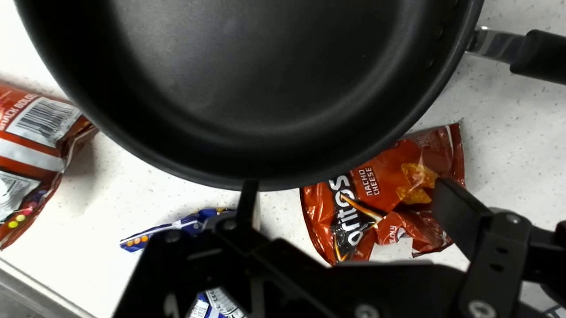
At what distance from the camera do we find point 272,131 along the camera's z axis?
0.912 feet

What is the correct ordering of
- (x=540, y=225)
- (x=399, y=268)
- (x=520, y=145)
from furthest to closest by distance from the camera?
(x=540, y=225) > (x=520, y=145) > (x=399, y=268)

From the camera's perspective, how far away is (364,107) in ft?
0.856

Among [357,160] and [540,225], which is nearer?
[357,160]

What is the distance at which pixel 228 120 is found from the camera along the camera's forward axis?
0.277m

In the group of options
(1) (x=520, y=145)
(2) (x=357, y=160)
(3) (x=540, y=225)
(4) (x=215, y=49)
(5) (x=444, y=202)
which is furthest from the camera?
(3) (x=540, y=225)

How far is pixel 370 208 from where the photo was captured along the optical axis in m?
0.260

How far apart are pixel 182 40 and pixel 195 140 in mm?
80

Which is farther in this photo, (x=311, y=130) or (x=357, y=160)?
(x=311, y=130)

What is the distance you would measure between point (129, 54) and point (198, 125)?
76 millimetres

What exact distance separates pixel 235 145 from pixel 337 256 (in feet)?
0.419

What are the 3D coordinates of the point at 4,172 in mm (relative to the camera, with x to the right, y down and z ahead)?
(-204, 12, 234)

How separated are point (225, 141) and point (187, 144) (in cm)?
3.1

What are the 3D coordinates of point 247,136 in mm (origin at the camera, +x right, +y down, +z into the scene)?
(-33, -16, 280)

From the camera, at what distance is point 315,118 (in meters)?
0.273

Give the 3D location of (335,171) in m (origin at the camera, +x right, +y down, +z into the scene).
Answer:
(0.037, 0.012, 0.237)

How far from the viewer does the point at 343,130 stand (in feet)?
0.867

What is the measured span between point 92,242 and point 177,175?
17.5 centimetres

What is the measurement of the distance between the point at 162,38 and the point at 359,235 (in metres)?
0.220

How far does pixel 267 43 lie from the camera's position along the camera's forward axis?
254 mm

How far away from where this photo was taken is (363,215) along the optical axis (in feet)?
0.845

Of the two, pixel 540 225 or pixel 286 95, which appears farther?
pixel 540 225

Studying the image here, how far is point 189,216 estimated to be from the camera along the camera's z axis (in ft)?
0.979
